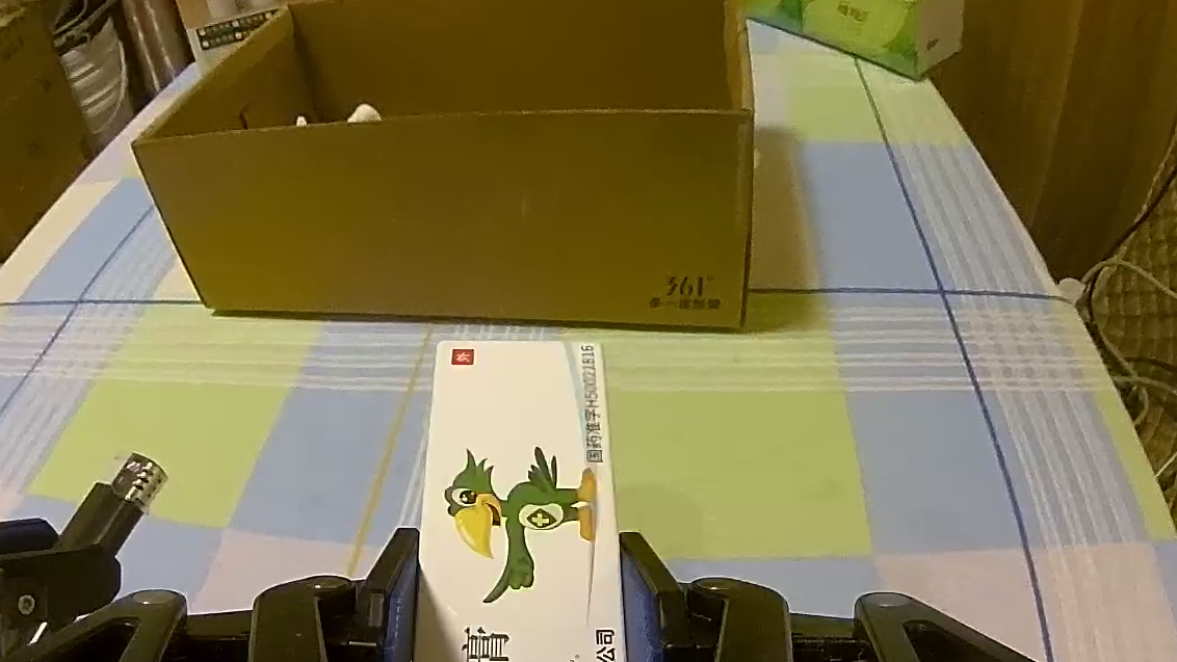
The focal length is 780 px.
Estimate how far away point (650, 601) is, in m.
0.11
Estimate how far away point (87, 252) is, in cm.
56.8
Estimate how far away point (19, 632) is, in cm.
14.9
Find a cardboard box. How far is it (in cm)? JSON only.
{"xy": [557, 153], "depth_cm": 34.8}
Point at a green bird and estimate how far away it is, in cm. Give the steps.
Pixel: (533, 505)
Edges: (461, 535), (593, 479)
Span in the image = sqrt((593 - 461)**2 + (535 - 479)**2) = 143 px
Actual span ~ 2.6 cm
Depth = focal length * actual span / span in the image = 780 * 2.6 / 143 = 14.2 cm
